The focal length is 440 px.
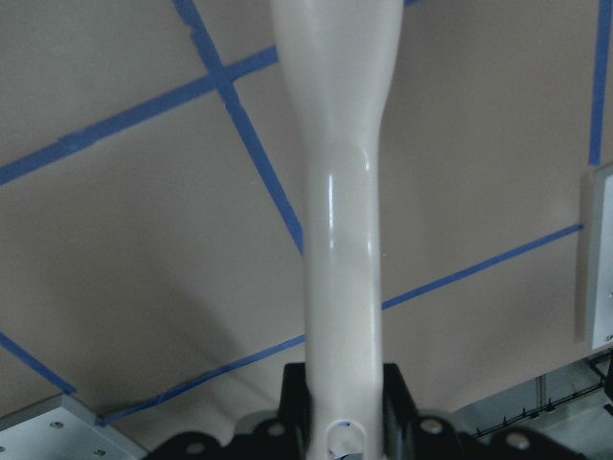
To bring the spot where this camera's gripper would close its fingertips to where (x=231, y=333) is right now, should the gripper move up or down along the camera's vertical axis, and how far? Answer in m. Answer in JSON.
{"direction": "down", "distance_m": 0.032}

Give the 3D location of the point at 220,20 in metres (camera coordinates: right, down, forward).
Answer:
(-0.050, -0.113, 0.242)

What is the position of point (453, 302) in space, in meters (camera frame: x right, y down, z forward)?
(0.136, 0.072, 0.426)

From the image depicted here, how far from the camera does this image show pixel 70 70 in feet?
0.788

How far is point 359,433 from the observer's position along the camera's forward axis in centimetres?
12.7

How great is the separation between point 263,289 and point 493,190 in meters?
0.202

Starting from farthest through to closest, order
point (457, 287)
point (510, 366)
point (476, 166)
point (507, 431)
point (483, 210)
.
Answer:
point (510, 366) → point (457, 287) → point (483, 210) → point (476, 166) → point (507, 431)

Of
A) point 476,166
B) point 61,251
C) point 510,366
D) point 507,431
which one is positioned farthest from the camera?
point 510,366

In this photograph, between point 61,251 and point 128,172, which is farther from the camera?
point 61,251

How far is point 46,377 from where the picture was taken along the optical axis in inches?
14.51

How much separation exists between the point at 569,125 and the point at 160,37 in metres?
0.293

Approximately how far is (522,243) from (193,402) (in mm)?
343

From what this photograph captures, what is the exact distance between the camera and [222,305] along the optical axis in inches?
14.31

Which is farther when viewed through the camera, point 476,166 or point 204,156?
point 476,166

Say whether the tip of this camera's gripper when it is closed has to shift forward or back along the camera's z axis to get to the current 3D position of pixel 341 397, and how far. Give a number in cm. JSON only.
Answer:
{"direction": "back", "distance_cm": 3.3}

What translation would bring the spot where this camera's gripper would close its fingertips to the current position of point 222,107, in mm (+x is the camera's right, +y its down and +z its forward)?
(-65, -133, 110)

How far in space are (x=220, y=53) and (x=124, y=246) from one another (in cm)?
15.1

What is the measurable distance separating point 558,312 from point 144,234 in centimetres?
42.5

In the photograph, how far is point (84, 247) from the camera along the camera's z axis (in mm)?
305

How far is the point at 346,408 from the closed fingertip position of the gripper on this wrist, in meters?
0.034

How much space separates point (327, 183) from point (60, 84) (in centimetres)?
19.7

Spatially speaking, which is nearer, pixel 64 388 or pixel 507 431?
pixel 507 431

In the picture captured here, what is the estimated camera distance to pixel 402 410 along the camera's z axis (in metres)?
0.124

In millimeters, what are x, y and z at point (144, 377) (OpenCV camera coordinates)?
(-150, 134, 394)

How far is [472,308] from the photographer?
438 millimetres

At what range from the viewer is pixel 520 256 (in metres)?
0.408

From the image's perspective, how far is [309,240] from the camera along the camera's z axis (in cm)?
12.9
